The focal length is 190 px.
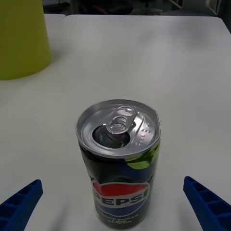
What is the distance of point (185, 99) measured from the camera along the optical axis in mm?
311

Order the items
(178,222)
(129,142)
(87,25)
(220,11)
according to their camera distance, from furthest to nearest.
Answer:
(220,11), (87,25), (178,222), (129,142)

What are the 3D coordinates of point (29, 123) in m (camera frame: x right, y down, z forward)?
(-0.128, 0.011, 0.280)

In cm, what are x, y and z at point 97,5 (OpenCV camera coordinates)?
(-22.2, -138.6, 248.0)

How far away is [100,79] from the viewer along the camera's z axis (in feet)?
1.233

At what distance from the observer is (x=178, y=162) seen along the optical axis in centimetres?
21.3

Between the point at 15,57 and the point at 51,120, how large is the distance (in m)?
0.176

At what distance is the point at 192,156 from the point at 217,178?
35 millimetres

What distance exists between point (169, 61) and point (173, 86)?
109 mm

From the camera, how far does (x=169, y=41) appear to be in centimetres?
52.5

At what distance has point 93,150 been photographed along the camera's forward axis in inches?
3.96

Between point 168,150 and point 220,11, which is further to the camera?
point 220,11

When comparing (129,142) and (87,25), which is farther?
(87,25)

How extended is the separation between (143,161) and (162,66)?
0.342m

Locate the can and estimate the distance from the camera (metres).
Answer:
(120, 168), 0.103 metres

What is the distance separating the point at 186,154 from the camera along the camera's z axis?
0.222 m

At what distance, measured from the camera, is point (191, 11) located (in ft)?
7.675

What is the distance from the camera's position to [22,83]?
1.243 feet
